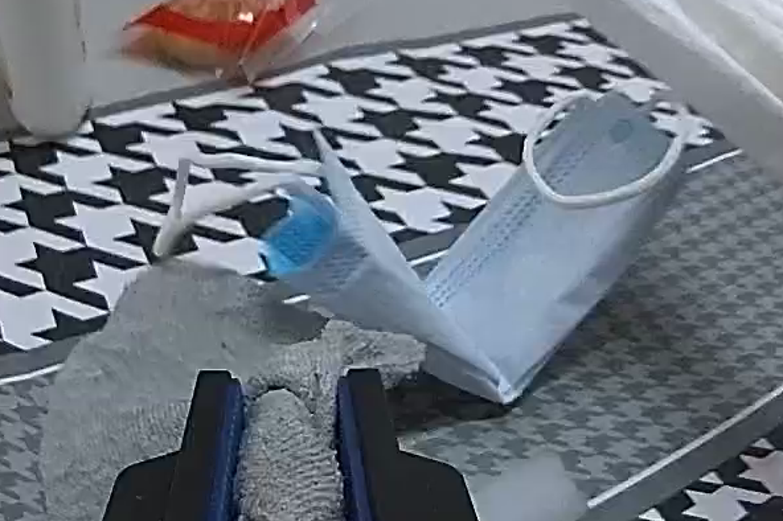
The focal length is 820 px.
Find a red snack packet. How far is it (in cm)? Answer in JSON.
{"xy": [225, 25], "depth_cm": 36.2}
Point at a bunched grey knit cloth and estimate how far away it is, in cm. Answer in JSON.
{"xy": [281, 503], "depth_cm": 9.7}
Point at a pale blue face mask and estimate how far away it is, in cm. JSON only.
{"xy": [491, 254], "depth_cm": 22.8}
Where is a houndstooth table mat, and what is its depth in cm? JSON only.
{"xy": [42, 217], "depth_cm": 29.3}
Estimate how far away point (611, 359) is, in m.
0.241
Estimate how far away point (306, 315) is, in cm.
16.0
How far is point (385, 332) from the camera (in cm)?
16.9
